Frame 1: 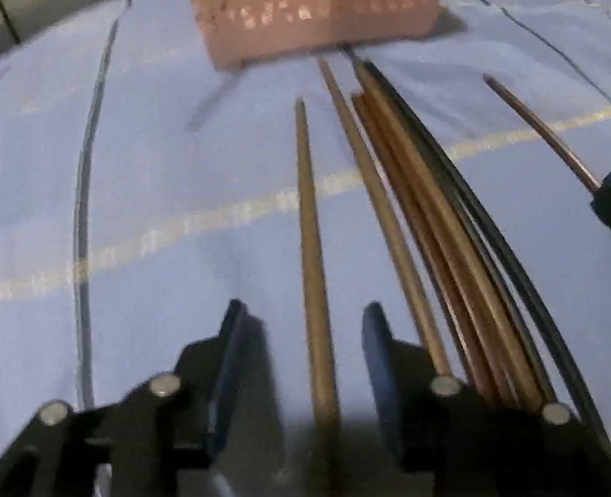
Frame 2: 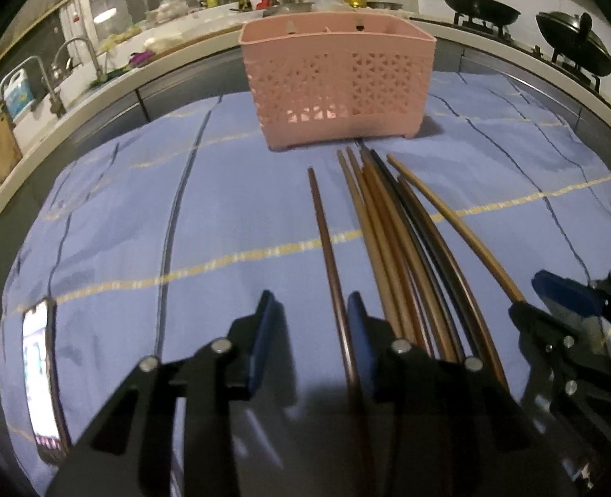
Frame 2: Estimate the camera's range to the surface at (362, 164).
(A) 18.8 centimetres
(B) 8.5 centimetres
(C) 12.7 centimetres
A

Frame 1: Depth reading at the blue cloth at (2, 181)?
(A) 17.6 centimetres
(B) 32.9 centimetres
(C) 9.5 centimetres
A

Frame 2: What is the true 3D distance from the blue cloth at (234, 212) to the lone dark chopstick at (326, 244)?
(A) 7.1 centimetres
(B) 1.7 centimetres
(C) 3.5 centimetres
A

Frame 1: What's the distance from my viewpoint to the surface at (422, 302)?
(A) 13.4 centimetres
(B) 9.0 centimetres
A

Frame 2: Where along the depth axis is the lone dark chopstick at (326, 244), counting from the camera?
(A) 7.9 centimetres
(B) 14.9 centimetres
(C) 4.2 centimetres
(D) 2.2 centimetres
B

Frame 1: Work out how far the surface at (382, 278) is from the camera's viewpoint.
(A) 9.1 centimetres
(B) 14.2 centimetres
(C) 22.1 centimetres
B

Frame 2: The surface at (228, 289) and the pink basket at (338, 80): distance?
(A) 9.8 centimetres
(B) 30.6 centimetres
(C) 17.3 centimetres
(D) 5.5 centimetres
C

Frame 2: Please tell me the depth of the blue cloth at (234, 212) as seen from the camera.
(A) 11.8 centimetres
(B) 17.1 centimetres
B

